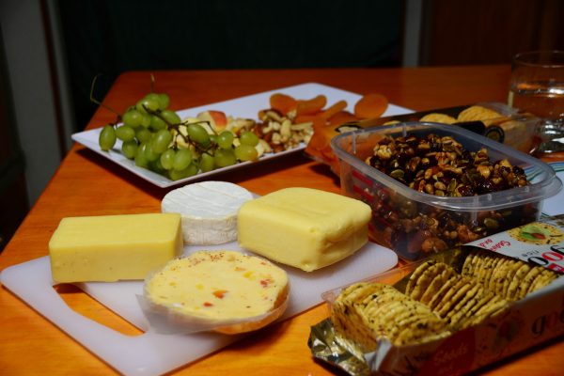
What's the front-to-back distance from the clear plastic container at 436,211 to the green grape bunch at 176,141, relative to the camera? Tell me briefly.
Something like 19.3 centimeters.

Tell which is farther away: point 320,309 or the white rectangular platter at 233,111. Answer in a sentence.
The white rectangular platter at 233,111 is farther.

What's the depth to the block of yellow cheddar cheese at 304,227? Tell me briefly.
Around 70.0 centimeters.

What is the distance between the camera and the round cheese with chili flakes at 219,290? Answer in a sentence.
That's 66.0 centimeters.

In this picture, how far from the camera is the chopped nut pile at 440,180? Tell me briefly.
73.3 centimeters from the camera.

